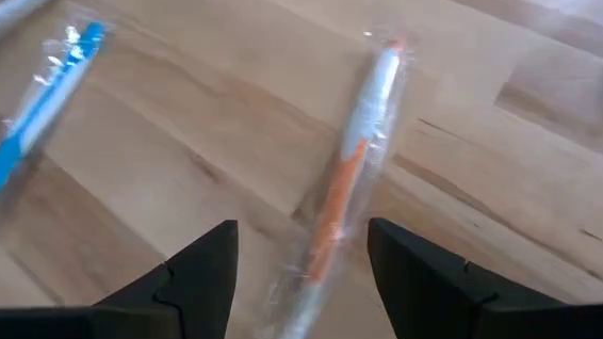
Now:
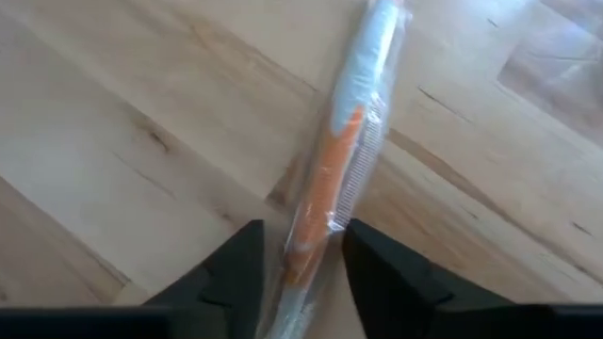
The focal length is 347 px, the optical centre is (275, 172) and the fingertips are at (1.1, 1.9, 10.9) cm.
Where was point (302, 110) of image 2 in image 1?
[318, 144]
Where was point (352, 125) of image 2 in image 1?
[358, 153]
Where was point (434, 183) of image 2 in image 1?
[437, 198]
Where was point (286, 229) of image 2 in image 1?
[306, 238]
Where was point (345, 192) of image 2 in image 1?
[352, 206]
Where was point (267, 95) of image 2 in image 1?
[291, 135]
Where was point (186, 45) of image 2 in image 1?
[231, 103]
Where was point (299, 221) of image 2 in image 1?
[315, 230]
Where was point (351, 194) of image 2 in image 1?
[357, 208]
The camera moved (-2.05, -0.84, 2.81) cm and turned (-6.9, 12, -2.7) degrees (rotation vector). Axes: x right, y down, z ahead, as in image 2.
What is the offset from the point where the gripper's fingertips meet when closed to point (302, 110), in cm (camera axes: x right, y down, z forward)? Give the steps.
In image 1: (318, 144)
Lens distortion: small
Without the rotation = (318, 144) rotated by (6.9, -12, 2.7) degrees = (247, 102)
Shift in x = 247 − 302 = -55 px
Pixels from centre = 247 − 275 = -28 px
Depth = (focal length × move right − pixels from centre × move ahead) ÷ shift = (347 × (-2.05) − (-28) × 2.81) ÷ (-55) = (-711.35 − (-78.68)) ÷ (-55) = -632.67 ÷ (-55) = 11.5 cm
Right of the camera = (x − centre x) × depth ÷ focal length = (302 − 275) × 11.5 ÷ 347 = 0.9 cm
Down from the camera = (y − centre y) × depth ÷ focal length = (110 − 172) × 11.5 ÷ 347 = -2.1 cm
Offset = (right, down, depth) − fingertips = (0.9, -2.1, 11.5) − (1.1, 1.9, 10.9) = (-0.2, -4.0, 0.6) cm
Between the fingers? no
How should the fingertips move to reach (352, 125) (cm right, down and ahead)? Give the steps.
In image 1: (358, 153)
Lens distortion: small
Without the rotation = (358, 153) rotated by (6.9, -12, 2.7) degrees = (286, 114)
Shift in x = 286 − 352 = -66 px
Pixels from centre = 286 − 275 = 11 px
Depth = (focal length × move right − pixels from centre × move ahead) ÷ shift = (347 × (-2.05) − 11 × 2.81) ÷ (-66) = (-711.35 − 30.91) ÷ (-66) = -742.26 ÷ (-66) = 11.2 cm
Right of the camera = (x − centre x) × depth ÷ focal length = (352 − 275) × 11.2 ÷ 347 = 2.5 cm
Down from the camera = (y − centre y) × depth ÷ focal length = (125 − 172) × 11.2 ÷ 347 = -1.5 cm
Offset = (right, down, depth) − fingertips = (2.5, -1.5, 11.2) − (1.1, 1.9, 10.9) = (1.4, -3.4, 0.3) cm
Between the fingers? no
